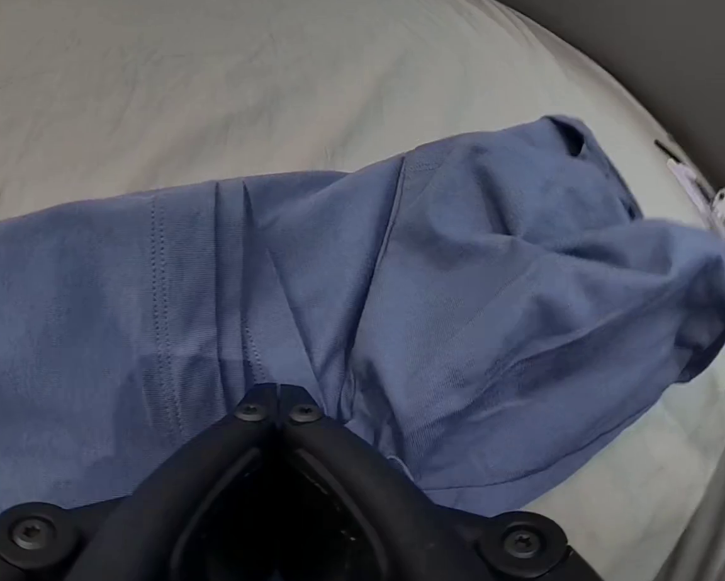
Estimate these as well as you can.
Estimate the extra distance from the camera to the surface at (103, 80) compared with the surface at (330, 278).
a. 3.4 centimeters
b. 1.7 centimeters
a

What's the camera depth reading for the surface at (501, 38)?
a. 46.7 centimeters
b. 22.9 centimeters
a

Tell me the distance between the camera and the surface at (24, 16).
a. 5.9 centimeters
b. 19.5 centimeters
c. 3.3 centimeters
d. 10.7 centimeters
b

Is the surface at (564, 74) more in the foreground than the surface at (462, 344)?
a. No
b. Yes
a

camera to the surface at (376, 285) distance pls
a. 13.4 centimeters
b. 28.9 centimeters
a

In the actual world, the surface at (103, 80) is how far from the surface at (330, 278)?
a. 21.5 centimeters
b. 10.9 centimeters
a

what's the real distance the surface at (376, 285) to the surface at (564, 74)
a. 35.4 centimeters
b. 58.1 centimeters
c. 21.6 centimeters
b

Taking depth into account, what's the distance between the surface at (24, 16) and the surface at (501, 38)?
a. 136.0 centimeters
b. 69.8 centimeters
b

